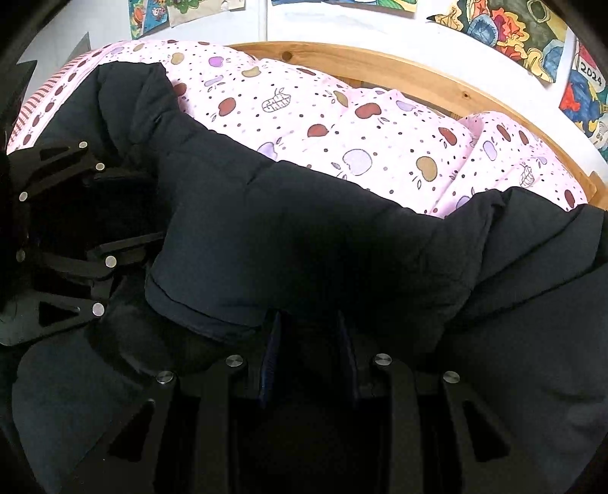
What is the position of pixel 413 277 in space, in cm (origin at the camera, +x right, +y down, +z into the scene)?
(5.3, 1.1, 10.6)

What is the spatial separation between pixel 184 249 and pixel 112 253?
4.6 cm

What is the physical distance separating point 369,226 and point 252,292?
0.069 metres

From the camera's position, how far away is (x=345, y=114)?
0.132 m

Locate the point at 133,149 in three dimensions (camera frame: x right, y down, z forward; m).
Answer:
(-0.134, -0.083, 0.131)

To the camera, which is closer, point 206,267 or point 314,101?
point 206,267

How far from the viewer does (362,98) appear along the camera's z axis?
0.442 feet

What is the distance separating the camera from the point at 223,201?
0.122 meters

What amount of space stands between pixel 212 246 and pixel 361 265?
3.07 inches

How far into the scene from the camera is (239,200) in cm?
12.2

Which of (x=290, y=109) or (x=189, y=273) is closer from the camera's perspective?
(x=189, y=273)

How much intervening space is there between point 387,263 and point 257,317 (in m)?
0.072

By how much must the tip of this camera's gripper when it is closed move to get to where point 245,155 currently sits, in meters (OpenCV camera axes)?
(-0.040, -0.101, 0.009)

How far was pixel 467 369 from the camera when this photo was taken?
8.4 centimetres

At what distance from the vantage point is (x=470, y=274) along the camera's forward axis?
9.8cm

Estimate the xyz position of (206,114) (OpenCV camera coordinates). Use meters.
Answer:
(-0.081, -0.116, 0.153)

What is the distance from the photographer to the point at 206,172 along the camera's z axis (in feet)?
0.422

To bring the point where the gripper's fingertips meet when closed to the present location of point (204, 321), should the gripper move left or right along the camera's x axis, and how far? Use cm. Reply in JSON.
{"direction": "left", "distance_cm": 5.7}

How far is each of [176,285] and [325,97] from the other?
6.26 inches

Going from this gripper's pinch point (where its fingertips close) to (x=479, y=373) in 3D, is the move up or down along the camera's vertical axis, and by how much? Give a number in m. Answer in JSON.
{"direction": "down", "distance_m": 0.019}

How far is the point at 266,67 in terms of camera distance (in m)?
0.152

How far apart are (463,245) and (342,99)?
0.125 meters

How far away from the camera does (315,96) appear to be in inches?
5.59

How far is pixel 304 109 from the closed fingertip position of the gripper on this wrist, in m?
0.140

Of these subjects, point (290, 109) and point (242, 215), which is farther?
point (290, 109)
